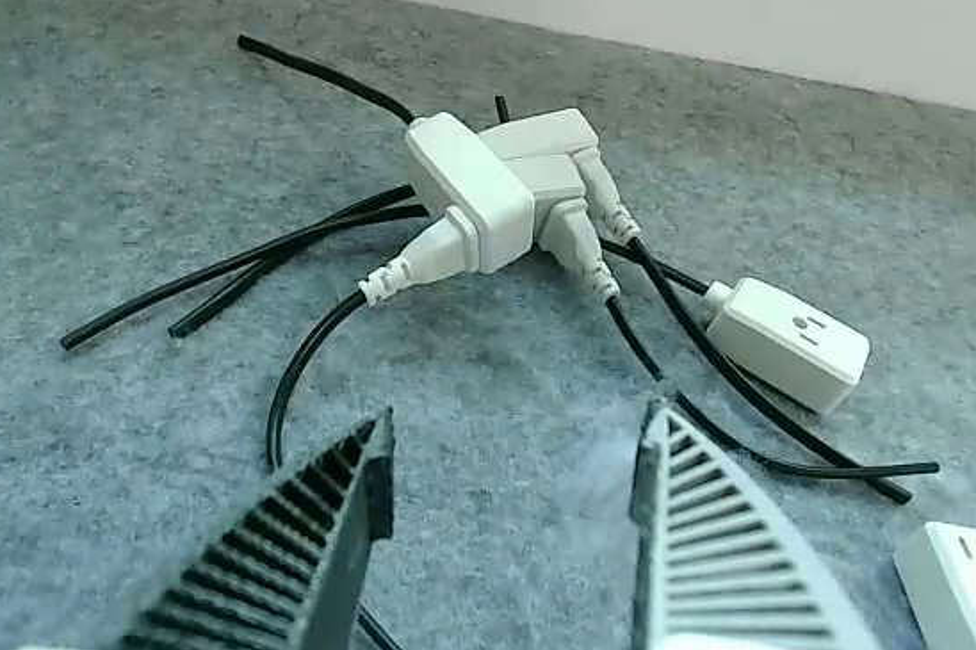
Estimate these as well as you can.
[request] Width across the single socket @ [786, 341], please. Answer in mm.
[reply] around 31 millimeters
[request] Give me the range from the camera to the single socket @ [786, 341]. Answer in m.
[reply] around 0.263 meters
